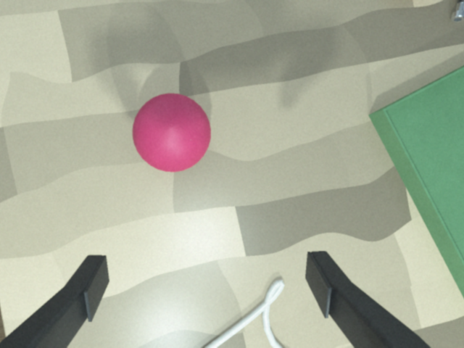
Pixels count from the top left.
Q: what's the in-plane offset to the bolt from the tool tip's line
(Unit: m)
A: I'd say 0.266m to the right and 0.155m up.
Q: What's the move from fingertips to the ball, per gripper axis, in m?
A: I'd say 0.027m to the left, 0.050m up and 0.106m forward.
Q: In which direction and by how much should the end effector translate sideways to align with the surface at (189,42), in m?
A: It's 0.016m to the left.
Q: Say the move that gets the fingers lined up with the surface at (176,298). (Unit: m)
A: Roughly 0.028m to the left and 0.116m down.
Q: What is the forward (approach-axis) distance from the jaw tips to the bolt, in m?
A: The bolt: 0.229m.
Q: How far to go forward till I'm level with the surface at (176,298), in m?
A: 0.119m.
